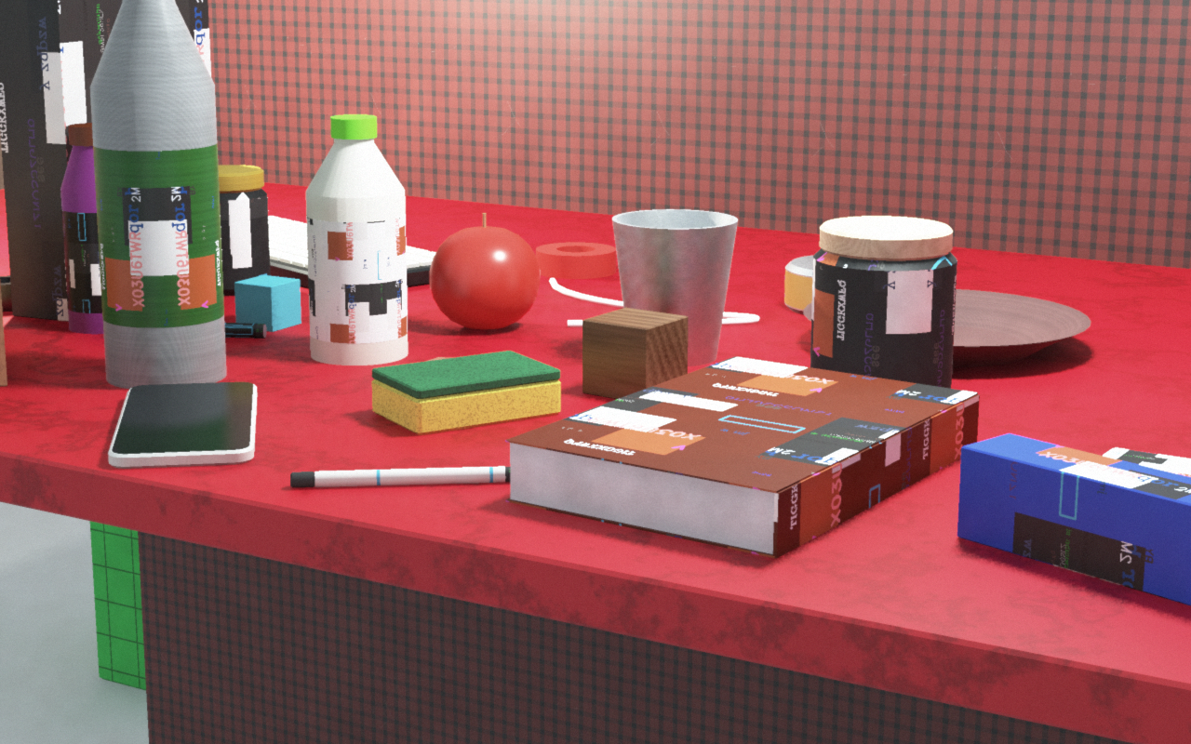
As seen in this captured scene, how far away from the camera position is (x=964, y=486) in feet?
3.10

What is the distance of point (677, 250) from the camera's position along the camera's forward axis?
50.01 inches

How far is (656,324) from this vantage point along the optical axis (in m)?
1.21

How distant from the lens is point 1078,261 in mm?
1687

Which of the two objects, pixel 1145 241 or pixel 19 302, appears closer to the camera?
pixel 19 302

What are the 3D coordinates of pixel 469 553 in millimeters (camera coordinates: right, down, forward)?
(-60, 87, 941)

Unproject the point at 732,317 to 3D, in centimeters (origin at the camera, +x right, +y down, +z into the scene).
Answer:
(10.1, -4.0, 144.7)

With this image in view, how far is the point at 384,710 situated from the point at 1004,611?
4.735 ft

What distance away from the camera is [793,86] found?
180.6 centimetres

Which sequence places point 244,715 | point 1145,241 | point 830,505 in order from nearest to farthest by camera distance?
point 830,505, point 1145,241, point 244,715

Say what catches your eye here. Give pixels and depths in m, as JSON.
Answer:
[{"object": "sponge", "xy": [465, 391], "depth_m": 1.140}, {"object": "cup", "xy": [678, 269], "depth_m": 1.275}]

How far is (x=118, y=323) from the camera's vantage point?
123.0 cm

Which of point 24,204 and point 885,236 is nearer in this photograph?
point 885,236

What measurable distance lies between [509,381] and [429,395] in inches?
2.07

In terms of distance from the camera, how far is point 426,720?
7.153 ft

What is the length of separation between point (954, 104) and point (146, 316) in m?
0.81

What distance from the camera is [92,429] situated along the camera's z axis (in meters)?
1.14

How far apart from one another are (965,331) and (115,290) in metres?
0.58
